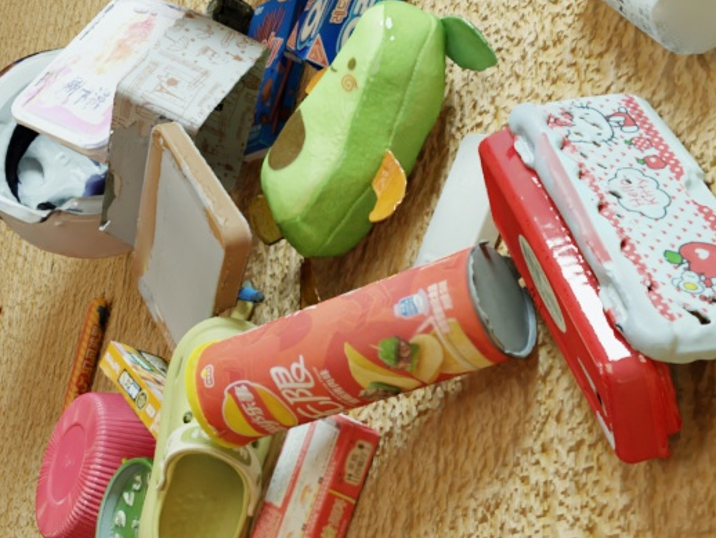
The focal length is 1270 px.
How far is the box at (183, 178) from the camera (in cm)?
100.6
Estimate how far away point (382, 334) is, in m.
0.730
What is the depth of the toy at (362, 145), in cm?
90.4
